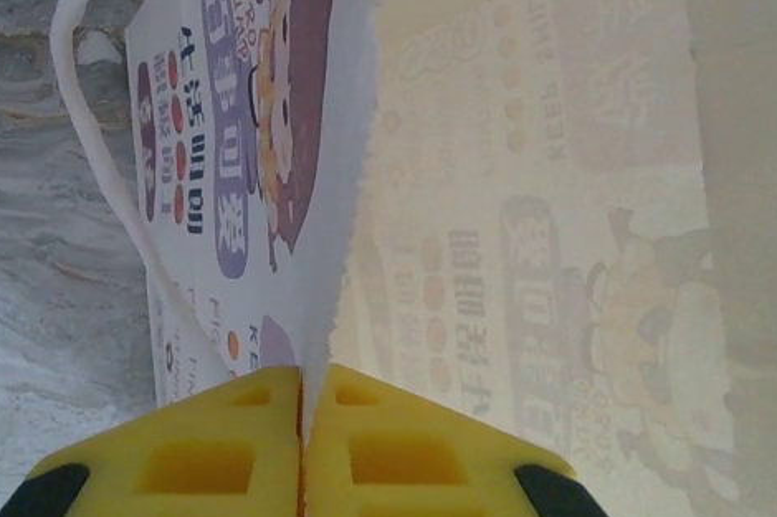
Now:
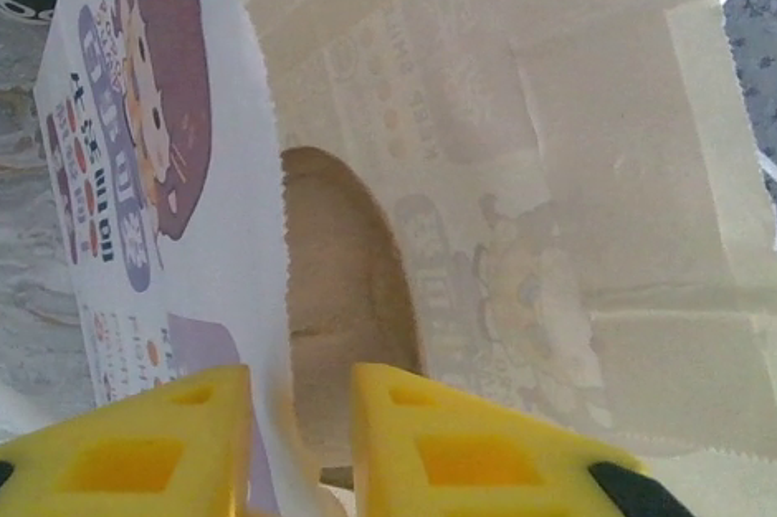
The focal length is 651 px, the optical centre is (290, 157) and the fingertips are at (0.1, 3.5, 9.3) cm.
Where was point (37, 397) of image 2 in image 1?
[58, 351]
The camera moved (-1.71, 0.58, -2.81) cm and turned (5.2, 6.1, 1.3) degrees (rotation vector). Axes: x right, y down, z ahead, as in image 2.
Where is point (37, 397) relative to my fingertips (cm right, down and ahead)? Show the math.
In image 1: (58, 351)
Lens distortion: small
With the camera's turn undone = (58, 351) rotated by (-5.2, -6.1, -1.3) degrees = (-27, 435)
Shift in x = -27 − 37 = -64 px
Pixels from centre = -27 − 290 = -317 px
Depth = (focal length × move right − pixels from centre × move ahead) / shift = (651 × (-1.71) − (-317) × (-2.81)) / (-64) = (-1113.21 − 890.77) / (-64) = -2003.98 / (-64) = 31.3 cm
Right of the camera ≈ -12.3 cm
Down from the camera ≈ 11.6 cm
From the fingertips = (right, down, depth) − fingertips = (-12.3, 11.6, 31.3) − (0.1, 3.5, 9.3) = (-12.4, 8.1, 22.0) cm
Would closing now pinch that exact spot? no
